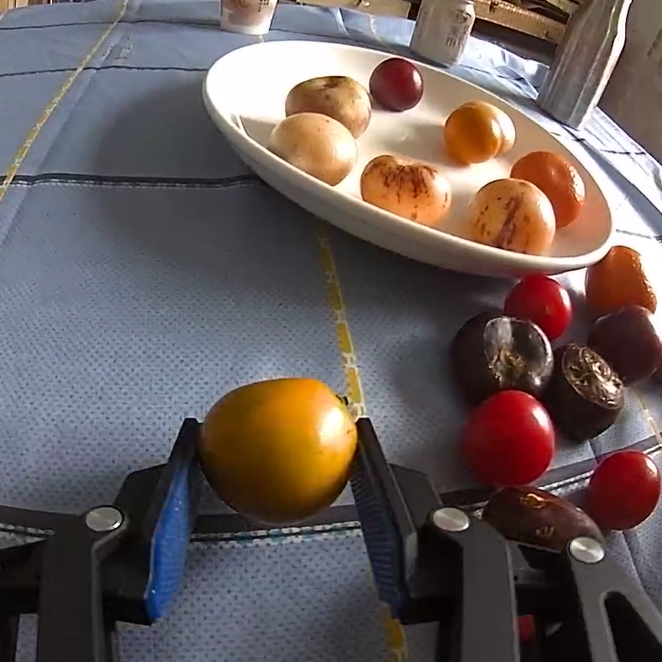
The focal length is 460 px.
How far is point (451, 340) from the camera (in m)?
0.18
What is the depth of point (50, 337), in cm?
15.2
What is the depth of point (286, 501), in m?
0.10
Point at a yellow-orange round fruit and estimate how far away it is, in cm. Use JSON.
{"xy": [280, 442], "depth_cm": 9.4}
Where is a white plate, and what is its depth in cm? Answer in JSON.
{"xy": [246, 88], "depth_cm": 25.7}
